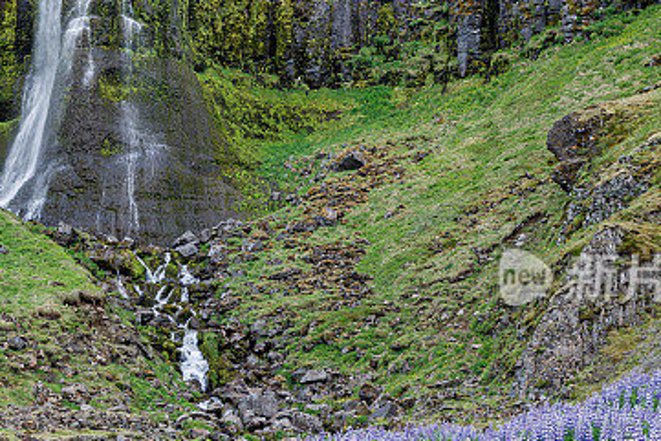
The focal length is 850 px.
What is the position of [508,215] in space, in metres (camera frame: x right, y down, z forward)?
(8.37, -0.19, 43.83)

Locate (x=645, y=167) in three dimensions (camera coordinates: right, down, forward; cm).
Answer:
(1096, -181, 3323)

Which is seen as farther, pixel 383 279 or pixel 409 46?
pixel 409 46

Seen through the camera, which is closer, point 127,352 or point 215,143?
point 127,352

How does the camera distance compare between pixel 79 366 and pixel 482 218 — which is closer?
pixel 79 366

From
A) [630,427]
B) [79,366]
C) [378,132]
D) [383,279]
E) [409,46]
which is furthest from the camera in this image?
[409,46]

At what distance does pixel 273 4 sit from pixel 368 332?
46.3 metres

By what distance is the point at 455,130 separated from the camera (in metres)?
59.1

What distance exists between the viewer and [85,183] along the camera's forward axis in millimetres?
51766

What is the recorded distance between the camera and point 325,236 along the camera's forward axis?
163 ft

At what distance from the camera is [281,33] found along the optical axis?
77498 mm

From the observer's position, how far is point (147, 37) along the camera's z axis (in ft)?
202

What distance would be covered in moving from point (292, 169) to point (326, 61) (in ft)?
65.9

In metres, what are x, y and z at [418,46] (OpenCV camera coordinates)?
(7.16, -14.93, 77.46)

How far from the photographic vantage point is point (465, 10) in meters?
70.2

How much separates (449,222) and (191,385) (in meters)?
16.9

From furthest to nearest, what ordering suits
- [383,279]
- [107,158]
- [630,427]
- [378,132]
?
[378,132]
[107,158]
[383,279]
[630,427]

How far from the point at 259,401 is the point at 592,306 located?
12980 mm

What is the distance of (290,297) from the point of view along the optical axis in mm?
43544

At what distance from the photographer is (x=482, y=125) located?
57.5m

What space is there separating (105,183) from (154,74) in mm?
11211

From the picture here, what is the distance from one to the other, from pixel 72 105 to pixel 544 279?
34.7 metres

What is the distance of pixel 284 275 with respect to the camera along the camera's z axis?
45.9m
